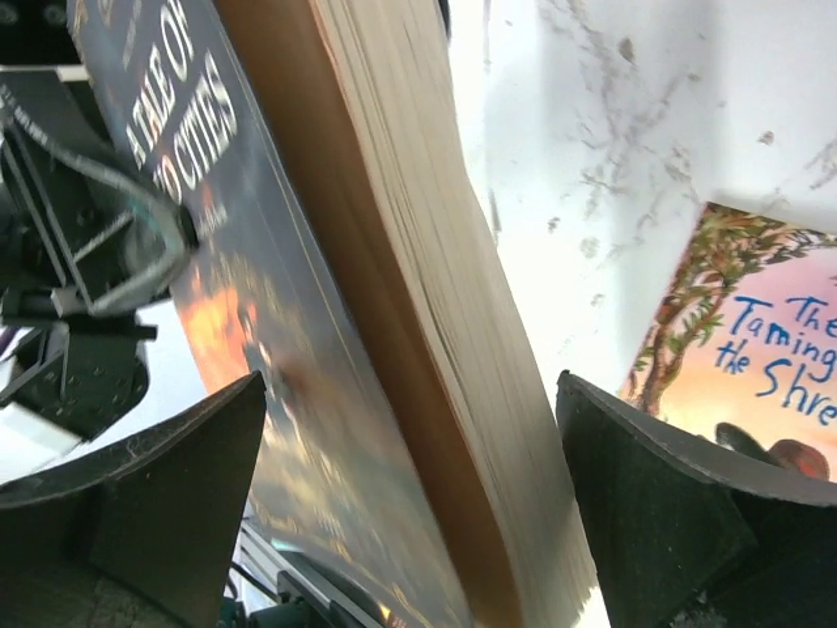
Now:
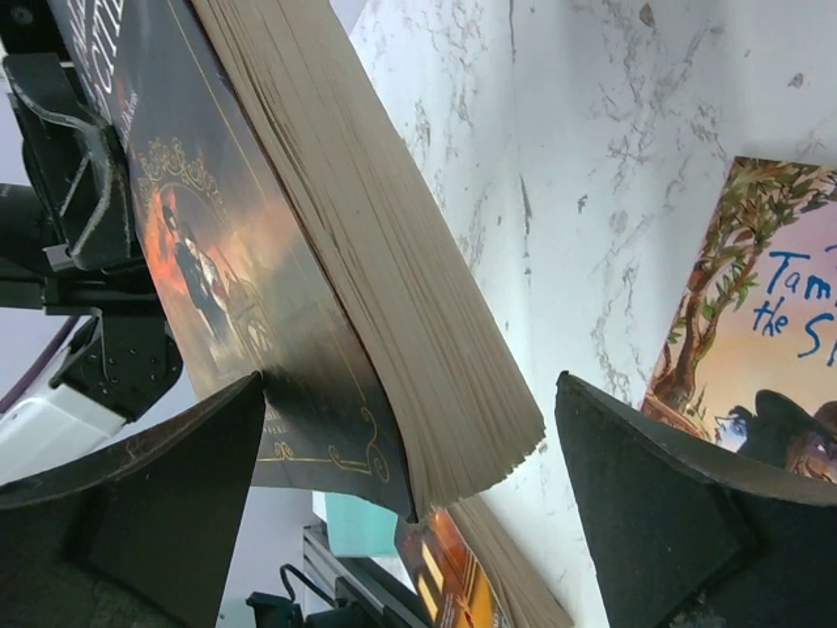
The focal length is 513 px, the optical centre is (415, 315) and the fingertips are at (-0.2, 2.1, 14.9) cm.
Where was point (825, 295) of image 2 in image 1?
[785, 342]
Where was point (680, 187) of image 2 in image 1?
[652, 222]
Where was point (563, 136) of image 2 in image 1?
[536, 155]
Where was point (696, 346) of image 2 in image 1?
[661, 375]
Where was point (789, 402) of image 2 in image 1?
[746, 436]
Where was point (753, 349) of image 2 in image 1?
[716, 385]
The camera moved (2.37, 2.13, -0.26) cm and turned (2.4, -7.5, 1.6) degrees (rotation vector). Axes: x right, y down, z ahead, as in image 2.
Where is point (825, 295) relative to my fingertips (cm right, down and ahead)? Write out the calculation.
Same point in image 1: (785, 342)
Lens distortion: small
Without the rotation = (785, 342) rotated by (-2.4, 7.5, -1.6) degrees = (901, 355)
Shift in x = 901 - 825 = 76 px
Pixels from centre = 901 - 415 = 486 px
Depth = (focal length * move right - pixels from centre * move ahead) / shift = (513 * 2.37 - 486 * (-0.26)) / 76 = (1215.81 - (-126.36)) / 76 = 1342.17 / 76 = 17.7 cm
Right of the camera: about 14.3 cm
Down from the camera: about -0.7 cm
Offset = (right, down, depth) - fingertips = (14.3, -0.7, 17.7) - (-0.2, 2.1, 14.9) = (14.5, -2.8, 2.8) cm
Is that point where the fingertips would close? no
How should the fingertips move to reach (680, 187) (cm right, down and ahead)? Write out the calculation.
Same point in image 1: (652, 222)
Lens distortion: small
Without the rotation = (652, 222) rotated by (-2.4, 7.5, -1.6) degrees = (734, 230)
Shift in x = 734 - 680 = 54 px
Pixels from centre = 734 - 415 = 319 px
Depth = (focal length * move right - pixels from centre * move ahead) / shift = (513 * 2.37 - 319 * (-0.26)) / 54 = (1215.81 - (-82.94)) / 54 = 1298.75 / 54 = 24.1 cm
Right of the camera: about 12.6 cm
Down from the camera: about -6.1 cm
Offset = (right, down, depth) - fingertips = (12.6, -6.1, 24.1) - (-0.2, 2.1, 14.9) = (12.8, -8.2, 9.2) cm
Is that point where the fingertips would close? no
